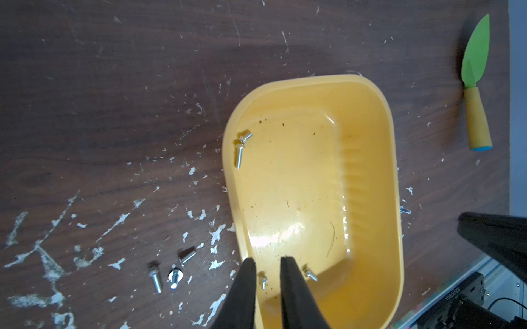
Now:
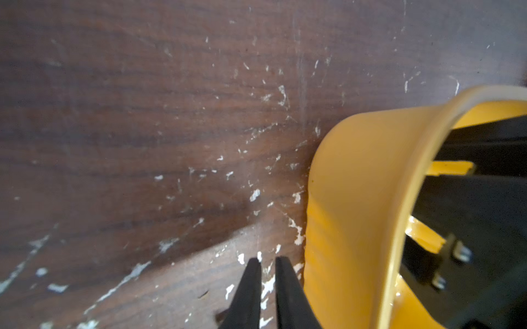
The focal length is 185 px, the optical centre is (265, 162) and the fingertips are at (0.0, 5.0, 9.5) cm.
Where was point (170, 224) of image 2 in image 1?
[139, 190]
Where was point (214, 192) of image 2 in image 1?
[164, 170]
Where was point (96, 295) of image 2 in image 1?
[101, 231]
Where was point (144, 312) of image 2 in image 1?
[130, 245]
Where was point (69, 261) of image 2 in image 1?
[86, 210]
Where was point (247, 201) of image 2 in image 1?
[187, 175]
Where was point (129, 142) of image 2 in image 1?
[111, 145]
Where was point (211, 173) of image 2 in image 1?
[159, 159]
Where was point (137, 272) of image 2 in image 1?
[123, 219]
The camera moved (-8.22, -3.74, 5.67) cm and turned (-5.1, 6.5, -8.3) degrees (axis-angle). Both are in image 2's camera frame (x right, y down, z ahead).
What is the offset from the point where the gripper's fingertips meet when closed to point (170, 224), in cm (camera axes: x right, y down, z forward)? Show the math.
Match in image 1: (139, 190)
Lens distortion: small
Corrected for the turn = (139, 190) rotated by (5.1, -6.5, 8.3) degrees = (105, 154)
Disparity in y = 154 − 224 = -70 px
Pixels from centre = 154 − 162 = -8 px
Depth = (focal length × move down − pixels from centre × move ahead) / disparity = (185 × (-3.74) − (-8) × 5.67) / (-70) = (-691.9 − (-45.36)) / (-70) = -646.54 / (-70) = 9.2 cm
Right of the camera ≈ -4.7 cm
Down from the camera ≈ 2.9 cm
From the fingertips = (right, down, depth) − fingertips = (-4.7, 2.9, 9.2) − (0.0, 5.0, 9.5) = (-4.7, -2.1, -0.3) cm
Between the fingers? no
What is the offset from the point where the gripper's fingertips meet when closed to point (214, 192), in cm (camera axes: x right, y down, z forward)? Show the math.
Match in image 1: (164, 170)
Lens distortion: small
Corrected for the turn = (164, 170) rotated by (5.1, -6.5, 8.3) degrees = (136, 136)
Disparity in x = 136 − 214 = -78 px
Pixels from centre = 136 − 265 = -129 px
Depth = (focal length × move right − pixels from centre × move ahead) / disparity = (185 × (-8.22) − (-129) × 5.67) / (-78) = (-1520.7 − (-731.43)) / (-78) = -789.27 / (-78) = 10.1 cm
Right of the camera = (x − centre x) × depth / focal length = (214 − 265) × 10.1 / 185 = -2.8 cm
Down from the camera = (y − centre y) × depth / focal length = (192 − 162) × 10.1 / 185 = 1.6 cm
From the fingertips = (right, down, depth) − fingertips = (-2.8, 1.6, 10.1) − (0.0, 5.0, 9.5) = (-2.8, -3.4, 0.6) cm
Between the fingers? no
